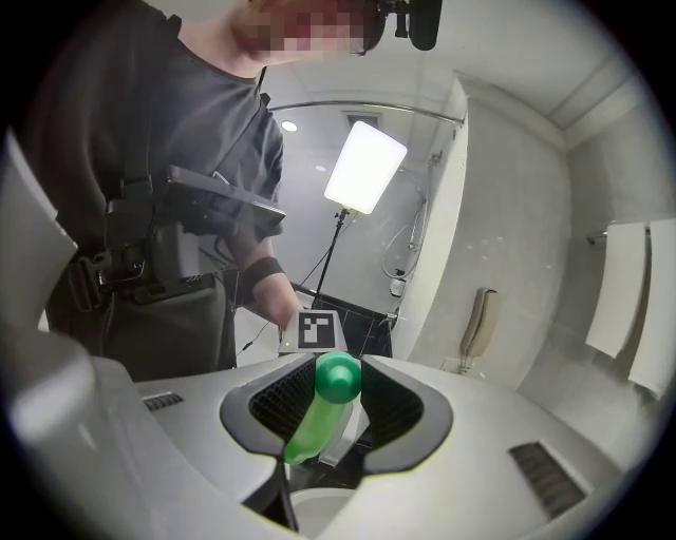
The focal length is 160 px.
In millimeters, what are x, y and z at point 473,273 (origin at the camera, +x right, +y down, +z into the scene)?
(420, 6, 419)

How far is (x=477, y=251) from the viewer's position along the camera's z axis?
16.19 inches

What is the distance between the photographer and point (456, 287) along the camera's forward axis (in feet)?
1.436

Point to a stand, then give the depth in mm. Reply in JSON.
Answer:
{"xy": [363, 162], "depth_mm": 673}

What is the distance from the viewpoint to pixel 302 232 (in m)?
1.321

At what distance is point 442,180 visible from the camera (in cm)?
67.6

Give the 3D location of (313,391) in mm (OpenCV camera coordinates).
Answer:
(-20, 89, 101)

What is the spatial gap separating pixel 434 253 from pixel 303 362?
64.1cm

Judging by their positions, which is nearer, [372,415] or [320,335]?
[372,415]

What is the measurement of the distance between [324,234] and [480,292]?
3.580 feet

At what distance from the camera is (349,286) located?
4.072ft

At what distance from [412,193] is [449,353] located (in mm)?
967

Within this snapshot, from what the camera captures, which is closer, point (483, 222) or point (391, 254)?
point (483, 222)

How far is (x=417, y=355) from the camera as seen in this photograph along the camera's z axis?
48.1 cm

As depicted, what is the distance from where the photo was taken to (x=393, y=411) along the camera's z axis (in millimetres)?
62

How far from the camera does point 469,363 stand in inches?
15.90

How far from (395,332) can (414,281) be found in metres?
0.295

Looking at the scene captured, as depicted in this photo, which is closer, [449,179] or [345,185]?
[449,179]
